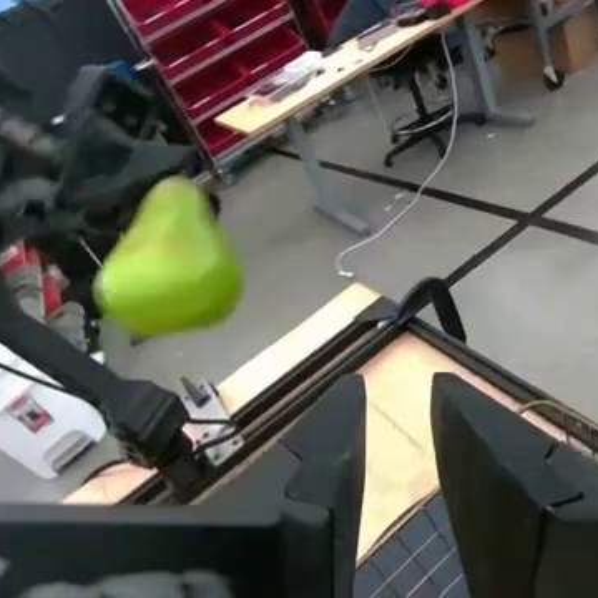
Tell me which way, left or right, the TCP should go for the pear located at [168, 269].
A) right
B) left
B
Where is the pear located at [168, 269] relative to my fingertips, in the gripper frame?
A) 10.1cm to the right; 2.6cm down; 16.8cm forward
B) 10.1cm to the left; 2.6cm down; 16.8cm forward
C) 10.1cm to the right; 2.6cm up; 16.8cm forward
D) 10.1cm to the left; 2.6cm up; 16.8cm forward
B
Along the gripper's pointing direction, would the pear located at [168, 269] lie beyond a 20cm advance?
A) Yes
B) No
B
